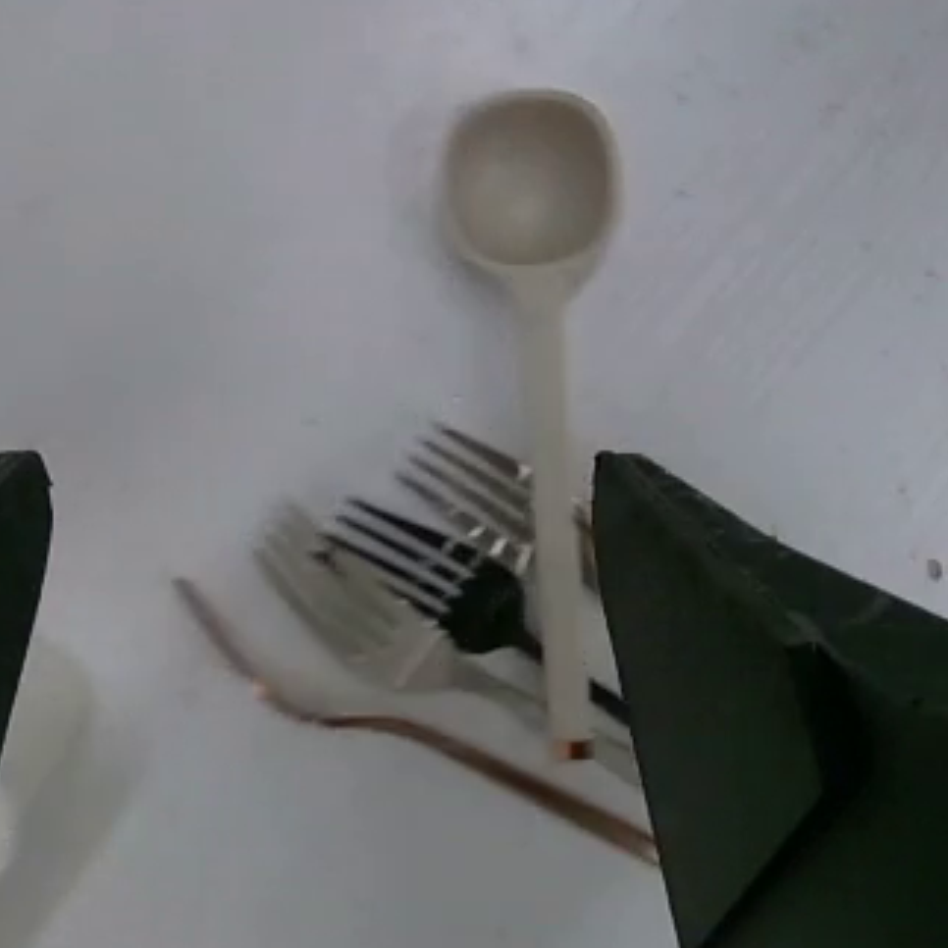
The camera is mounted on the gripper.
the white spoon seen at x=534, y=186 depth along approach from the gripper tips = 14.0 centimeters
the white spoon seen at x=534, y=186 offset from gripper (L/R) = 5.3 centimeters right
